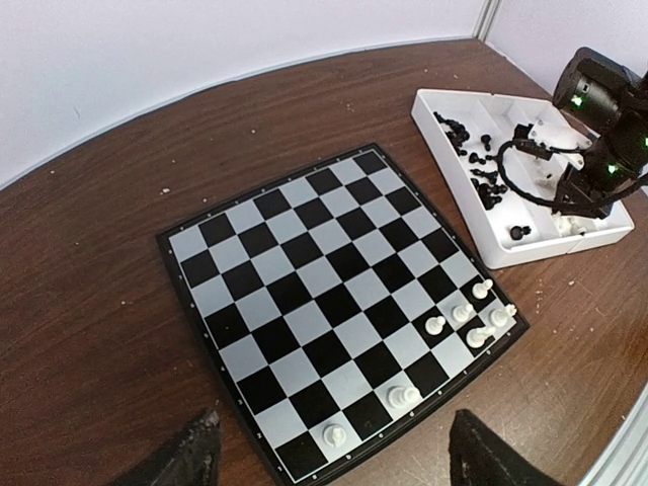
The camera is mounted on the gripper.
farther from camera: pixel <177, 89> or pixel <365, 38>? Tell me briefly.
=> Pixel <365, 38>, by depth.
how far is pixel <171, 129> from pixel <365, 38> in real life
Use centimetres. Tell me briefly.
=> Estimated: 40.5 cm.
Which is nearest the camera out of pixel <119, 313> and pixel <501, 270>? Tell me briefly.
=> Should be pixel <119, 313>.
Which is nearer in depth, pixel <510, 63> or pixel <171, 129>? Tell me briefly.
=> Pixel <171, 129> is nearer the lens.
